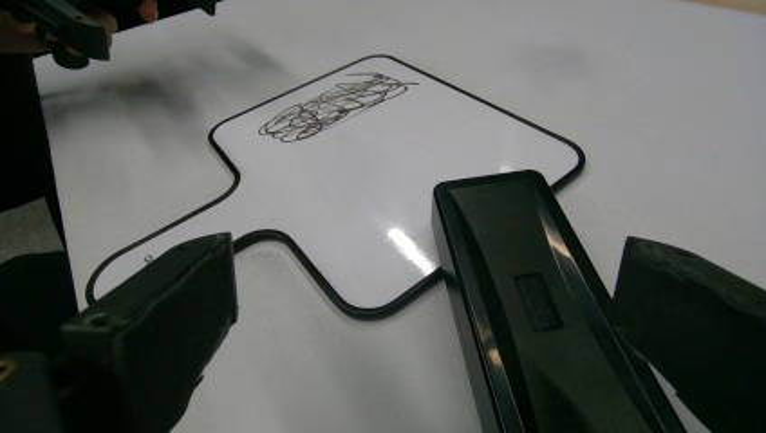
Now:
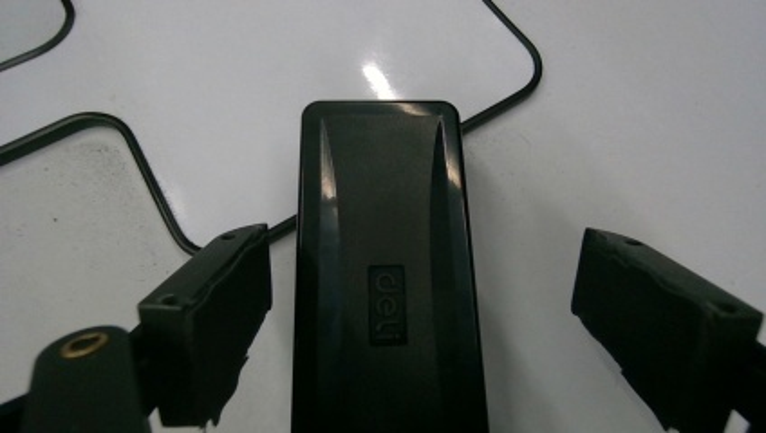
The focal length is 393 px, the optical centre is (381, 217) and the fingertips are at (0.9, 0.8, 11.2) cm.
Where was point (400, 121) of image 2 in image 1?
[504, 185]
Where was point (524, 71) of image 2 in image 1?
[571, 158]
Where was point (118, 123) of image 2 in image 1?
[278, 234]
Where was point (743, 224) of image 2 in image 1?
out of view
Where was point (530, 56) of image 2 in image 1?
[572, 149]
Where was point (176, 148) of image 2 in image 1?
[325, 244]
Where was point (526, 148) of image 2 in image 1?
[593, 206]
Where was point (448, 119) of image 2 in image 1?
[538, 179]
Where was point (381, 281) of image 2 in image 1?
[526, 286]
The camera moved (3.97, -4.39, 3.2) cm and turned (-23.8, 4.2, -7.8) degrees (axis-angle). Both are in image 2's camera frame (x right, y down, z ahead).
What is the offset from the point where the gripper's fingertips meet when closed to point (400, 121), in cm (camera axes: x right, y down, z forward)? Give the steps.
Same point in image 1: (504, 185)
Lens distortion: small
With the camera's turn undone = (504, 185) rotated by (23.8, -4.2, 7.8) degrees = (501, 25)
Disparity in x = 501 - 400 = 101 px
Pixels from centre = 501 - 381 = 120 px
Depth = (focal length * move right - pixels from centre * move ahead) / disparity = (393 * 3.97 - 120 * 3.2) / 101 = (1560.21 - 384) / 101 = 1176.21 / 101 = 11.6 cm
Right of the camera = (x - centre x) * depth / focal length = (400 - 381) * 11.6 / 393 = 0.6 cm
Down from the camera = (y - centre y) * depth / focal length = (121 - 217) * 11.6 / 393 = -2.8 cm
From the fingertips = (right, down, depth) - fingertips = (0.6, -2.8, 11.6) - (0.9, 0.8, 11.2) = (-0.3, -3.6, 0.4) cm
Is that point where the fingertips would close? no
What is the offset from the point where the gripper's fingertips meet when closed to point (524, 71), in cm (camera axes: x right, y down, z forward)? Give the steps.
Same point in image 1: (571, 158)
Lens distortion: small
With the camera's turn undone = (571, 158) rotated by (23.8, -4.2, 7.8) degrees = (580, 5)
Disparity in y = 5 - 71 = -66 px
Pixels from centre = 5 - 217 = -212 px
Depth = (focal length * move down - pixels from centre * move ahead) / disparity = (393 * (-4.39) - (-212) * 3.2) / (-66) = (-1725.27 - (-678.4)) / (-66) = -1046.87 / (-66) = 15.9 cm
Right of the camera = (x - centre x) * depth / focal length = (524 - 381) * 15.9 / 393 = 5.8 cm
Down from the camera = (y - centre y) * depth / focal length = (71 - 217) * 15.9 / 393 = -5.9 cm
From the fingertips = (right, down, depth) - fingertips = (5.8, -5.9, 15.9) - (0.9, 0.8, 11.2) = (4.9, -6.7, 4.7) cm
Is that point where the fingertips would close? no
